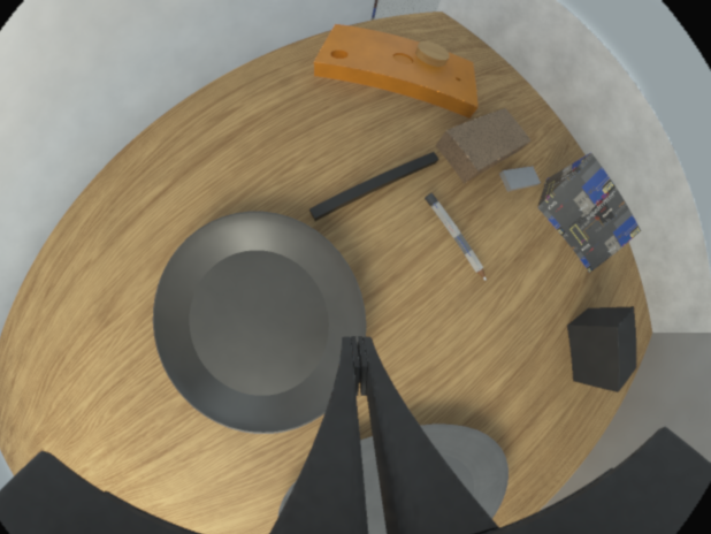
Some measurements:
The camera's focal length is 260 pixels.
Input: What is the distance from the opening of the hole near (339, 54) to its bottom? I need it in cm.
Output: 0.8 centimeters.
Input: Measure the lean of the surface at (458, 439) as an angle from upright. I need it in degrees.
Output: 69 deg.
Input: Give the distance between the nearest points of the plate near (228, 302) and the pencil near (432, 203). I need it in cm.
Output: 10.6 centimeters.
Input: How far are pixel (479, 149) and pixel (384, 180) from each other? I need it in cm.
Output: 11.0 centimeters.
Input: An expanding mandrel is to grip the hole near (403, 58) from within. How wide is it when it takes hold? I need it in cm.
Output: 2.7 centimeters.
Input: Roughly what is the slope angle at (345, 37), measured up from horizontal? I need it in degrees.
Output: 0 deg.
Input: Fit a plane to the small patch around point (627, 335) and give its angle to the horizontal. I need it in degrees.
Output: 0 deg.
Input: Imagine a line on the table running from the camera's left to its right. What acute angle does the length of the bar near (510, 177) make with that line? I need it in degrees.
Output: 19 deg.
